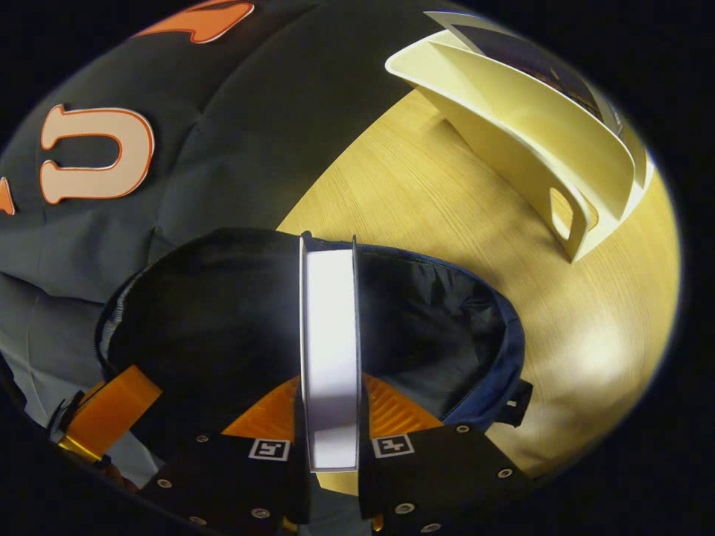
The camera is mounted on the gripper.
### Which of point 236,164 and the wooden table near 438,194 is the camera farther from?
point 236,164

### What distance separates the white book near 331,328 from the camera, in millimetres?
125 mm

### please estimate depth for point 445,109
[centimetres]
19.4 cm

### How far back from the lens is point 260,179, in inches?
17.8 in

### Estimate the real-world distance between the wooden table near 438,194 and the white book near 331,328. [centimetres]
29.1 cm

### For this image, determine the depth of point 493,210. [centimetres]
26.7 cm

